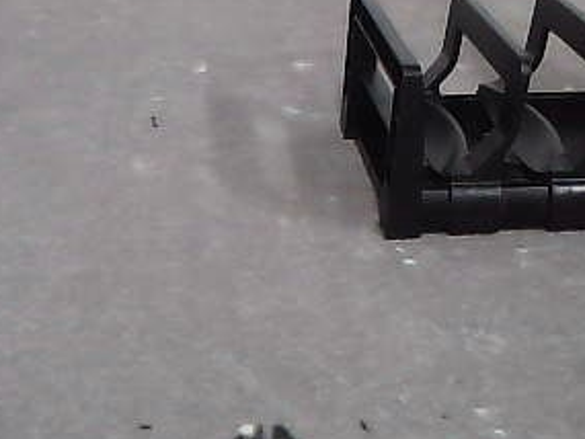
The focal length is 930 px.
How far is pixel (583, 87) from the rack located at (575, 126)?
Answer:
8.1cm
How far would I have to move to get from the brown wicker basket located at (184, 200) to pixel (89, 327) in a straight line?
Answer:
not visible
